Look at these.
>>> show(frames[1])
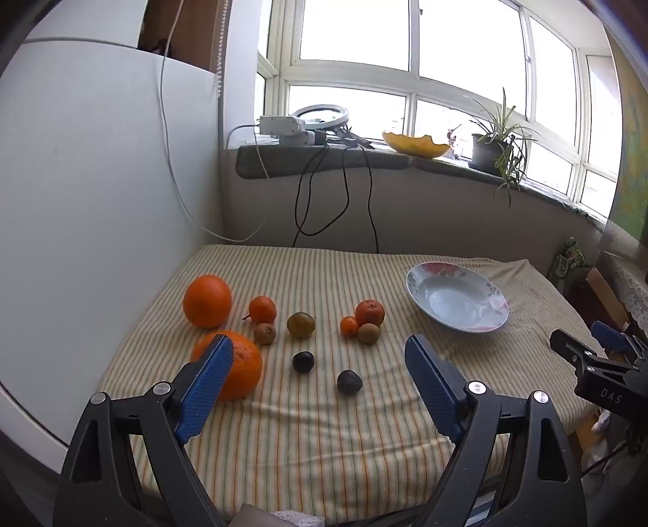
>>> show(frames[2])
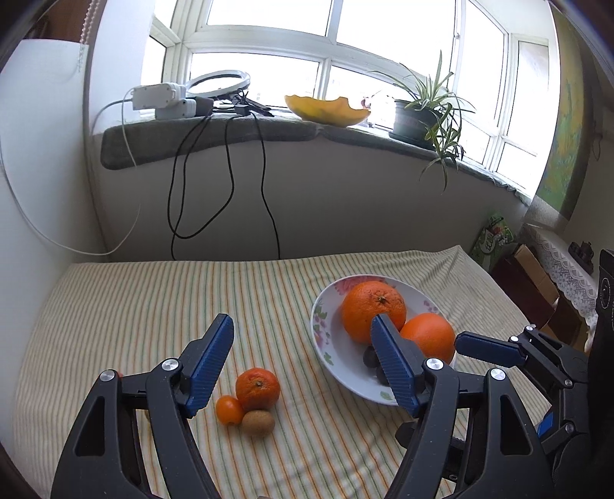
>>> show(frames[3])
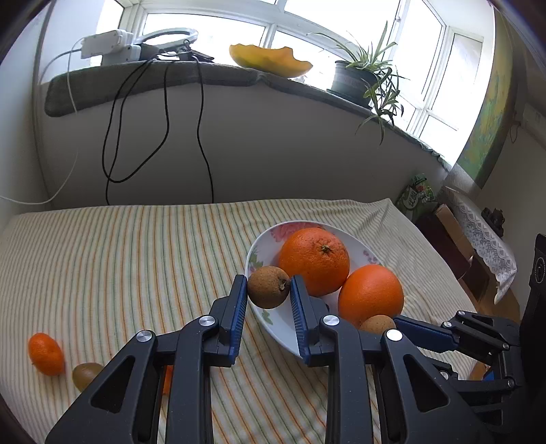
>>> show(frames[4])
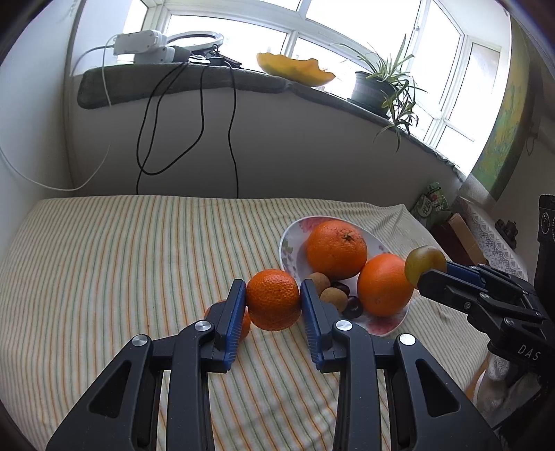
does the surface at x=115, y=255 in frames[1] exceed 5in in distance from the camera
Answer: yes
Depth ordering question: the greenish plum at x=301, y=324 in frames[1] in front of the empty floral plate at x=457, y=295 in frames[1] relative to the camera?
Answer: yes
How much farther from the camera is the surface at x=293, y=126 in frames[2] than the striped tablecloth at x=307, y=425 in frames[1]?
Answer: 7.4in
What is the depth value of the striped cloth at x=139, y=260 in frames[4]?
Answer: 7.7in
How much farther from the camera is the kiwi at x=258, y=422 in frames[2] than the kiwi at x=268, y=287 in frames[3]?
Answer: 1.6in
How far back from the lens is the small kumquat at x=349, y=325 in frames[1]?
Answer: 11.8in
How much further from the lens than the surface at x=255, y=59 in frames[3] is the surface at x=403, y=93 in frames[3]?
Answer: 36.1in
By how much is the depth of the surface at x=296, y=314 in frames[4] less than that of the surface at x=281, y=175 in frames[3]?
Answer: 15.0in
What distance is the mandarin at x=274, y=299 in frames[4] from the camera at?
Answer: 4.3in
